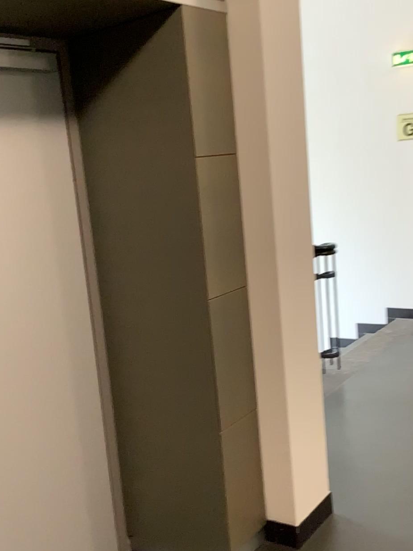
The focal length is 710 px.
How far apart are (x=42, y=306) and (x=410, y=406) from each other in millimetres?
2514

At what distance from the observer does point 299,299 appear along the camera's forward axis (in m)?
2.78

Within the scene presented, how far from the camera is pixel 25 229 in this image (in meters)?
2.48

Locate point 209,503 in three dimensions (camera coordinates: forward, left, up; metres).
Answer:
(2.70, -0.01, -0.87)

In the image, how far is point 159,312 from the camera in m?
2.68

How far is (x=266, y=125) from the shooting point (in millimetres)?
2617

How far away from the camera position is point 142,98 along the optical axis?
8.32 ft

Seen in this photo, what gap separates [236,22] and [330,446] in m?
2.24

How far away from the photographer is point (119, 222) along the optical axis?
2690 millimetres

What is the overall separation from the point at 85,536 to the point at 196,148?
1.54m

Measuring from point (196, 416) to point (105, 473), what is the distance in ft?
1.56

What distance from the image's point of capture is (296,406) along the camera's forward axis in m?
2.84

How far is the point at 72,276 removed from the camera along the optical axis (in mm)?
2670

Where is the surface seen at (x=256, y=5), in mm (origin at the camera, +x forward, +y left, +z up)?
(2502, -176, 945)

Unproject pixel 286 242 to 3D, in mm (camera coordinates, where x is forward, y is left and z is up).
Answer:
(2742, -310, 127)

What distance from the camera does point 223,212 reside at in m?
2.56
